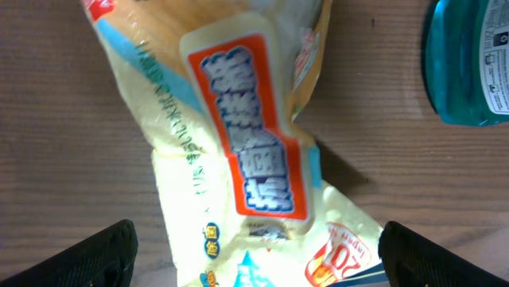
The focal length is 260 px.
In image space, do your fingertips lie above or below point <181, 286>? Above
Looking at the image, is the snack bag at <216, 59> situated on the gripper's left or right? Left
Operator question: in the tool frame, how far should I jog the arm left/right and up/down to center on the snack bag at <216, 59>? Left 15 millimeters, up 57 millimeters
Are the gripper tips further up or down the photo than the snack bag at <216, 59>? Down
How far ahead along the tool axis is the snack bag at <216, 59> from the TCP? 38 millimeters
